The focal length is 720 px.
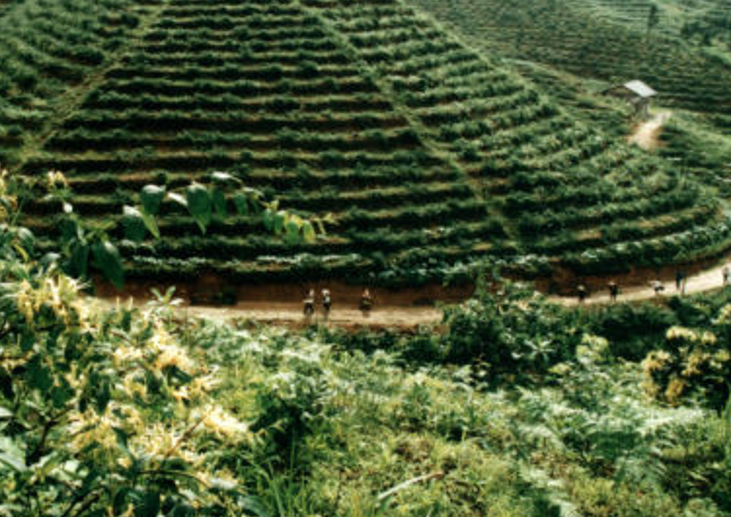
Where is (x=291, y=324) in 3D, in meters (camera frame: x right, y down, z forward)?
(-2.15, 1.81, 20.11)

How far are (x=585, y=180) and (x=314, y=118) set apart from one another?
9.94 m

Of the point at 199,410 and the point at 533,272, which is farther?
the point at 533,272

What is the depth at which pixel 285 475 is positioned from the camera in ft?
12.8

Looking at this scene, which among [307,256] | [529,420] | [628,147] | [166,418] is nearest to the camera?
[166,418]

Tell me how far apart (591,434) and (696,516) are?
1.10 metres

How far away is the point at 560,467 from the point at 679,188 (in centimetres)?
2782

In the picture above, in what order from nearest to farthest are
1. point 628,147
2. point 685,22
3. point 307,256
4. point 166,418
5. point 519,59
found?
point 166,418 < point 307,256 < point 628,147 < point 519,59 < point 685,22

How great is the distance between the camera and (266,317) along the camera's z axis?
66.2 ft

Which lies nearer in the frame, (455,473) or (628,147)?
(455,473)

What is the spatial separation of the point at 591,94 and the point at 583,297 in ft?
91.2

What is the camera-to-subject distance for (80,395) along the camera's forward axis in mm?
2405

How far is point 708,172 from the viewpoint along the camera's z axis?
38814mm

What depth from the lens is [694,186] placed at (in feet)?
104

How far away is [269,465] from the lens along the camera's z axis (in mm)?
4031

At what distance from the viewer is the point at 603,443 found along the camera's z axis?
220 inches

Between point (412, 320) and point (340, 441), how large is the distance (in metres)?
16.7

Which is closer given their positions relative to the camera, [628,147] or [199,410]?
[199,410]

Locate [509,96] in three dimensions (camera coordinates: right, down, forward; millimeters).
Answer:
(5603, -6640, 30517)

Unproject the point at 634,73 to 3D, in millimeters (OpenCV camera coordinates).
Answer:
(18406, -13283, 54801)

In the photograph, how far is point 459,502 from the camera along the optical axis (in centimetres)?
435

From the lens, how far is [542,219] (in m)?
25.3

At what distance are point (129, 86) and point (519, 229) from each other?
1412 centimetres
